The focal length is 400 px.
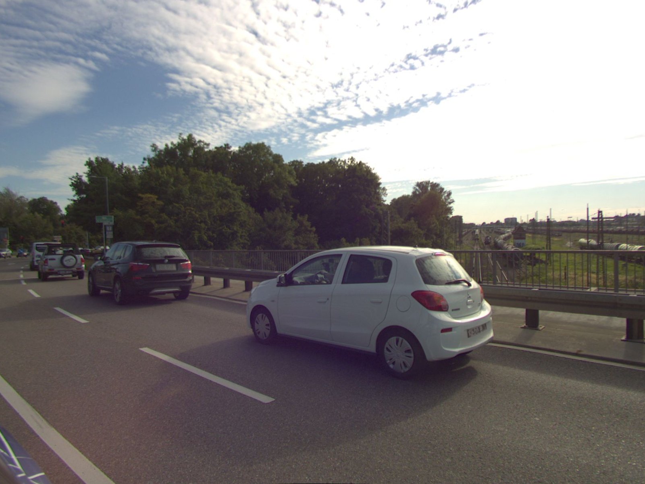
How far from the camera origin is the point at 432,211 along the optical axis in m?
75.8

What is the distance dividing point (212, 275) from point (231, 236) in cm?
2576

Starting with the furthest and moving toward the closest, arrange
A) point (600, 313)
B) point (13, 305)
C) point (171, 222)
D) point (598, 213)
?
point (598, 213) → point (171, 222) → point (13, 305) → point (600, 313)

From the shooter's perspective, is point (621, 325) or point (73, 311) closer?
point (621, 325)

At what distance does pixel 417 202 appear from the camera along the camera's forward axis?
77893mm

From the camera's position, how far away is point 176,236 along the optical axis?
115 ft

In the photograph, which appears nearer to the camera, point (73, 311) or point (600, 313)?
point (600, 313)

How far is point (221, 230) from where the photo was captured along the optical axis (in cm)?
3698

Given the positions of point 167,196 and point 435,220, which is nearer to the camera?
point 167,196

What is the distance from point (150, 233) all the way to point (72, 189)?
2434 centimetres

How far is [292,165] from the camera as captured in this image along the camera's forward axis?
230 ft

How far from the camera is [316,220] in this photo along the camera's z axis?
65.7 meters

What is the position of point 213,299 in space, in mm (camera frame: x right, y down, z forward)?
(-3110, 1598, 11505)

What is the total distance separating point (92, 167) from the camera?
2180 inches

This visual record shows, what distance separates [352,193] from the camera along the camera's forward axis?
6498cm

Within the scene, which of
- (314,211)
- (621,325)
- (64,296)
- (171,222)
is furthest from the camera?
(314,211)

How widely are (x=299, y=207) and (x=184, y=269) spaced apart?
59097 mm

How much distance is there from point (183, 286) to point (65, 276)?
37.6 ft

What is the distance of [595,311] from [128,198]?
43957 millimetres

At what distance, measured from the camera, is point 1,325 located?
795 cm

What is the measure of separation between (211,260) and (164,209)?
2235 centimetres

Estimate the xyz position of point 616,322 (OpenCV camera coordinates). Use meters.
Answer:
(4.71, 1.25, 6.43)

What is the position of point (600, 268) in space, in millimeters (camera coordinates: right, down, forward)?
(5563, 514, 8042)
